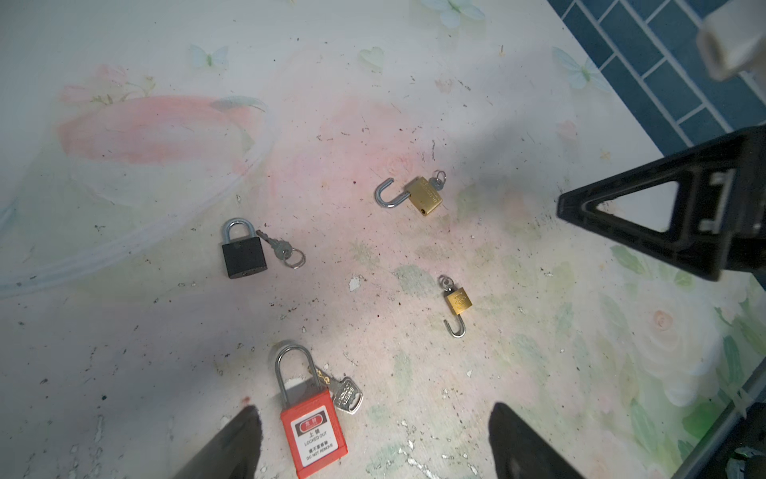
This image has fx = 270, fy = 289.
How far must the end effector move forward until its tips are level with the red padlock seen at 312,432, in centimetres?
6.7
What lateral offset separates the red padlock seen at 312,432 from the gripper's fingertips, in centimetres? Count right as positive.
-4.3
